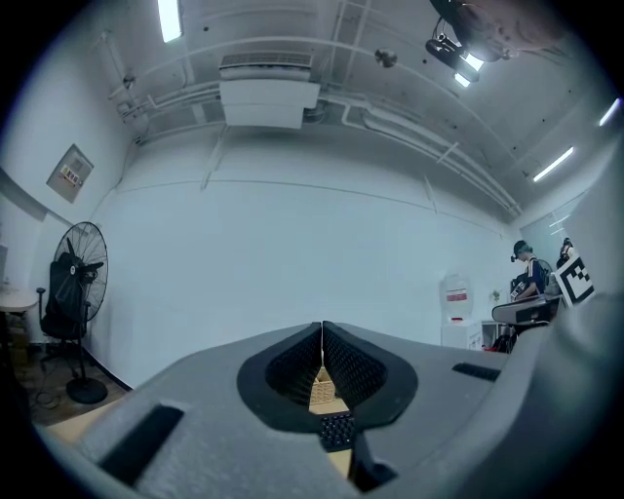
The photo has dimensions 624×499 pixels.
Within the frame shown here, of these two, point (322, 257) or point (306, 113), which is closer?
point (322, 257)

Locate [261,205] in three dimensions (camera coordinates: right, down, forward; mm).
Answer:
(-431, -358, 1130)

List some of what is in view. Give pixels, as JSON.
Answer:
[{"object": "keyboard", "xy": [337, 430]}]

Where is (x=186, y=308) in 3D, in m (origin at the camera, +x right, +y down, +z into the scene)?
(-0.888, 0.412, 0.790)

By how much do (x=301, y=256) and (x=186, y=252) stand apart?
0.887 m

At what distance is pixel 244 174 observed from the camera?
1.211m

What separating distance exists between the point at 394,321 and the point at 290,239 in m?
1.011

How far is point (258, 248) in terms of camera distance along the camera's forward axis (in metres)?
1.013

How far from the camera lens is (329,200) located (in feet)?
4.078

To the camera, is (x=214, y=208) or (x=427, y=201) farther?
(x=427, y=201)

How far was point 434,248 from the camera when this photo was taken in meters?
1.278

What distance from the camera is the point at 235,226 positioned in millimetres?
1038

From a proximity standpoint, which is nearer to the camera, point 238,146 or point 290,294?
point 290,294

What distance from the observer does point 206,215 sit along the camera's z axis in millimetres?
1028

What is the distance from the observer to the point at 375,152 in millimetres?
1640

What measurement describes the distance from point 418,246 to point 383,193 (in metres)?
0.636

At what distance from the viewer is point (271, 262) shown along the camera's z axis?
99.3 cm

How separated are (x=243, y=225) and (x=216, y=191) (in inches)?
18.28
